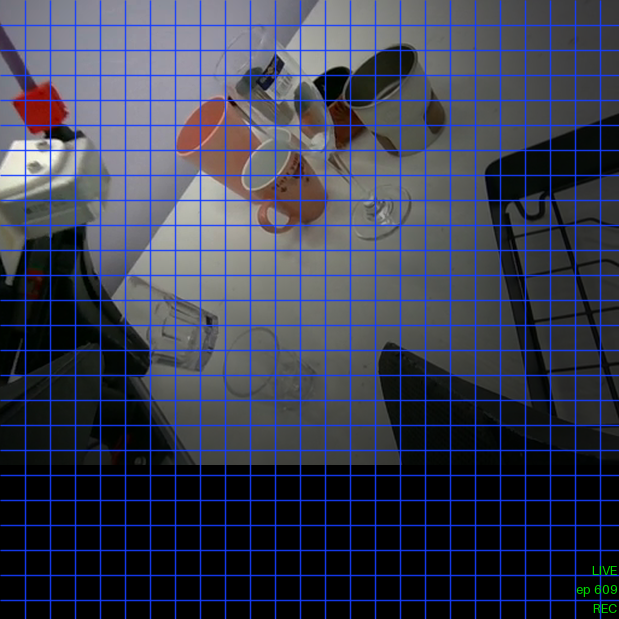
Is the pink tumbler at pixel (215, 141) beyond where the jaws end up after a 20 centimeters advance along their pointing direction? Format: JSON {"result": true}
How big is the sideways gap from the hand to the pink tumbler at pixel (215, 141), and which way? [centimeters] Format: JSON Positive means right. {"right_cm": -3}
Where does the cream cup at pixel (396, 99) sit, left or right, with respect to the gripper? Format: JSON {"result": "right"}
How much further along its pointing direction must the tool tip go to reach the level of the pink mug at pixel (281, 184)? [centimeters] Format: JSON {"result_cm": 31}
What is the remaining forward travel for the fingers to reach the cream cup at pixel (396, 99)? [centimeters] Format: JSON {"result_cm": 33}
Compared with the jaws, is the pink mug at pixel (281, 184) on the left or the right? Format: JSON {"result": "right"}
